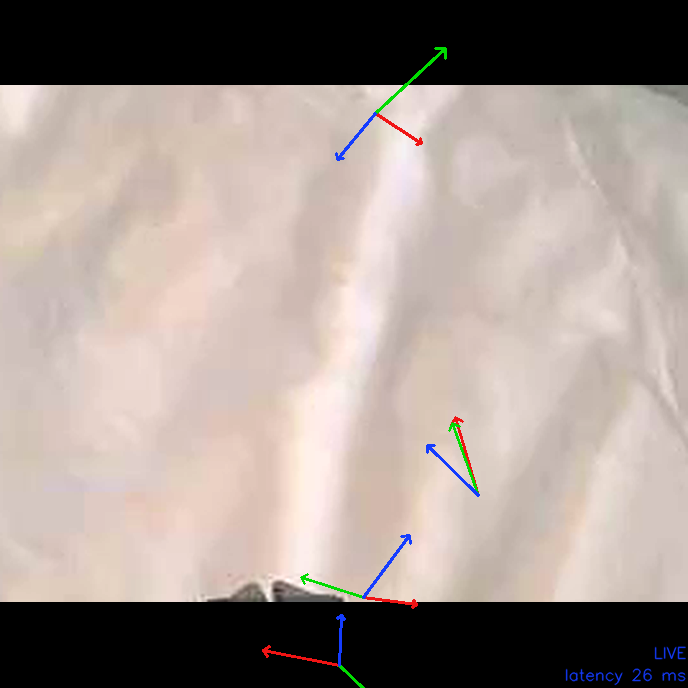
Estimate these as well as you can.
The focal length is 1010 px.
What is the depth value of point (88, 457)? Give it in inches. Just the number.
13.9
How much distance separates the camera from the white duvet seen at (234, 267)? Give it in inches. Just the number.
19.5
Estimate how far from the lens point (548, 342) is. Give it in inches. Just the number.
23.0
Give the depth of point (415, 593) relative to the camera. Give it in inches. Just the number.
14.4
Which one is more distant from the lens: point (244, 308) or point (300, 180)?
point (300, 180)
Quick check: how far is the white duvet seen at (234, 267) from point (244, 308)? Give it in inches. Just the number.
1.2
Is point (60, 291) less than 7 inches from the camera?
nope
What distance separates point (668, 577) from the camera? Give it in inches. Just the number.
17.5
